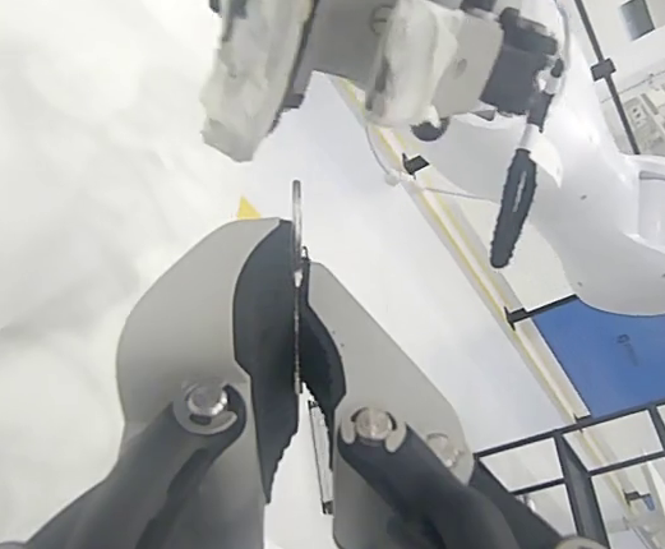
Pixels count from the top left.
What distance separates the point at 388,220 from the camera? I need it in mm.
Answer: Roughly 3191 millimetres
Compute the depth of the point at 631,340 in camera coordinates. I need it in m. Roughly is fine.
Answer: Roughly 4.77 metres
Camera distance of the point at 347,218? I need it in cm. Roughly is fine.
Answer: Roughly 263 centimetres
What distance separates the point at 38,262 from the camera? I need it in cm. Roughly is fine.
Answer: Roughly 24 centimetres
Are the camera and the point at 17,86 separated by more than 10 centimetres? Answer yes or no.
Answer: Yes
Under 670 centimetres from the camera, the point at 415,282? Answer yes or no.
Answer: Yes
